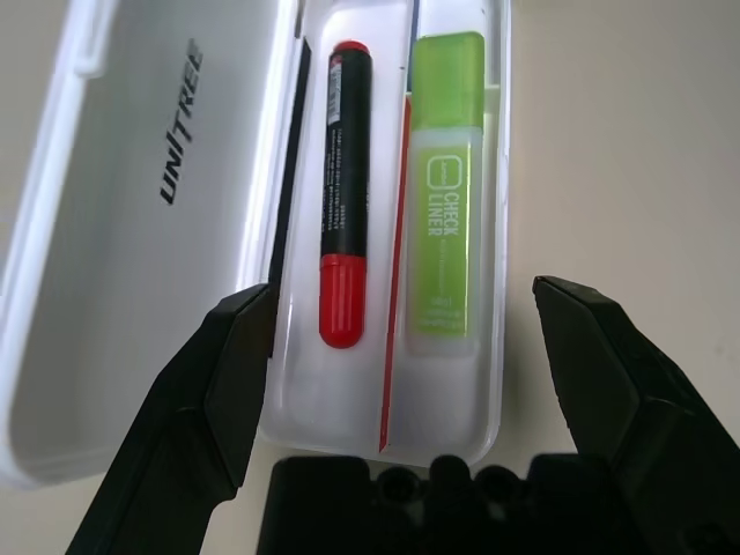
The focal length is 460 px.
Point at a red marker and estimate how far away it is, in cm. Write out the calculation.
Pixel: (350, 63)
Edges: (323, 193), (366, 194)
Size in the image = √((366 − 323)² + (194 − 193)²) = 43 px
Physical size ≈ 1.6 cm
Depth = focal length × physical size ÷ size in the image = 460 × 1.6 ÷ 43 = 17.1 cm
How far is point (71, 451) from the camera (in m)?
0.10
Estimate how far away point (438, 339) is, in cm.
15.6
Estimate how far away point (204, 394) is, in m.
0.08
